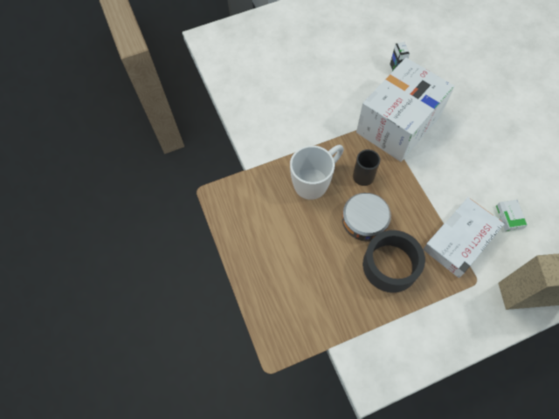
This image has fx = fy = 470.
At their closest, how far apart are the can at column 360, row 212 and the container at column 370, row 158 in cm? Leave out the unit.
3.0
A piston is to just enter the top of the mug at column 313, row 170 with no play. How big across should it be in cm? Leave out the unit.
7.3
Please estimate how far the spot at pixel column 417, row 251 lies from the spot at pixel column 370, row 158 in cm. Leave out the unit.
19.8
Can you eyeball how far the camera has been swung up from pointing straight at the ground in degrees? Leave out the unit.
25
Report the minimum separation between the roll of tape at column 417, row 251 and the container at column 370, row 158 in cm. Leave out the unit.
11.4
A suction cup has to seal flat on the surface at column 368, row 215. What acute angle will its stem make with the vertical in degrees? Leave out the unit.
0
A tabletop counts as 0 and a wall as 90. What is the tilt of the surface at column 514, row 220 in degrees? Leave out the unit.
0
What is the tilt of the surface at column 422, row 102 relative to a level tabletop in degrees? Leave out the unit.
0
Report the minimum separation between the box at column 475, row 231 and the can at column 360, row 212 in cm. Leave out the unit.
7.2
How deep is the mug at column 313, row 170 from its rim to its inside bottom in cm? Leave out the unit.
6.8
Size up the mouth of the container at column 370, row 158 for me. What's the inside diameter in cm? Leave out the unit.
3.8
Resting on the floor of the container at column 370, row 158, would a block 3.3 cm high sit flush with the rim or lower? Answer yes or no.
Yes.
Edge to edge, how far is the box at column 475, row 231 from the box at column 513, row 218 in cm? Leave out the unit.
1.1
